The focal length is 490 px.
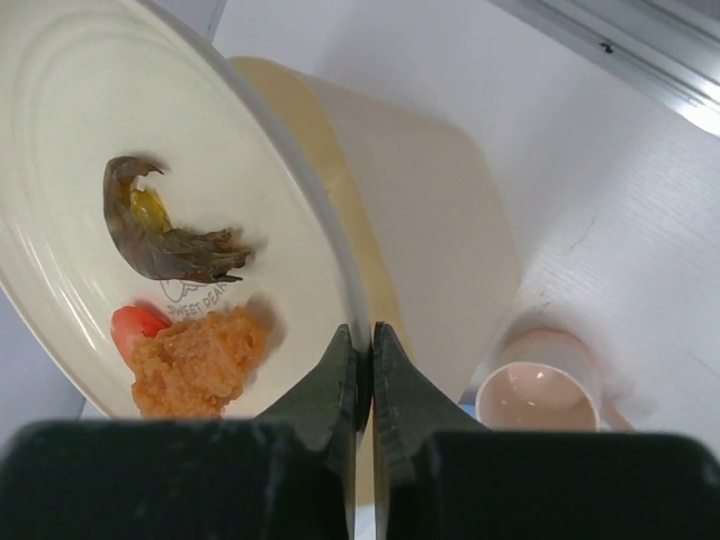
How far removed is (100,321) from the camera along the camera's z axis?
214 millimetres

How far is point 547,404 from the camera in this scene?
420 mm

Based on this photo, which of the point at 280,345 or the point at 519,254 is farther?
the point at 519,254

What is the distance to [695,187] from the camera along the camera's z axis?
0.347 m

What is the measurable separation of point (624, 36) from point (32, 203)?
388mm

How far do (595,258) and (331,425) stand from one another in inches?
14.65

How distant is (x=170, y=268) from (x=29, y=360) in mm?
640

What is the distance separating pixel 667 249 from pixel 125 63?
37.7cm

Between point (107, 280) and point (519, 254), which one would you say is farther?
point (519, 254)

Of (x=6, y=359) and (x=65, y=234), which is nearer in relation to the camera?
(x=65, y=234)

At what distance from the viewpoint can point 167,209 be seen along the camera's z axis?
16.9 centimetres

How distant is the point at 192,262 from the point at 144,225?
0.076 feet

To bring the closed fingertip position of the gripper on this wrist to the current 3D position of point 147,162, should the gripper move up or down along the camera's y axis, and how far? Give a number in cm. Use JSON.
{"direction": "up", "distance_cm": 5.5}

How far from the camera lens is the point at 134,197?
0.555ft

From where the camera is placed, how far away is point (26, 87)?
0.166m

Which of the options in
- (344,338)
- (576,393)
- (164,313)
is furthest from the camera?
(576,393)

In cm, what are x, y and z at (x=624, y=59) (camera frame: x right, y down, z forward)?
(19.6, -15.6, 35.2)

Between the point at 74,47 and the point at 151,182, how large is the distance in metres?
0.045

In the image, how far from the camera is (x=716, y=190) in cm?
34.2

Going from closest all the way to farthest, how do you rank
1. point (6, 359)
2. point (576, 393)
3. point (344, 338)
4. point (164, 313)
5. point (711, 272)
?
point (344, 338)
point (164, 313)
point (711, 272)
point (576, 393)
point (6, 359)

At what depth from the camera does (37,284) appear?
0.215 m

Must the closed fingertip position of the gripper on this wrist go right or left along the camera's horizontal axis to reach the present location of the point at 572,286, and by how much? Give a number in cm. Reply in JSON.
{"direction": "right", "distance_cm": 17.5}

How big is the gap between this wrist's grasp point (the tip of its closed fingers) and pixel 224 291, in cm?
5.5

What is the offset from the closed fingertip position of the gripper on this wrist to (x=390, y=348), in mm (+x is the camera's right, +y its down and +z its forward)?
(5, 0, -31)

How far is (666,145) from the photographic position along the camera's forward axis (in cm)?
35.1

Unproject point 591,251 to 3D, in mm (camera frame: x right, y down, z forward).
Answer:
(188, -15, 388)

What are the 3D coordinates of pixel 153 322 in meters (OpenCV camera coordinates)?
(-0.082, 0.021, 0.194)
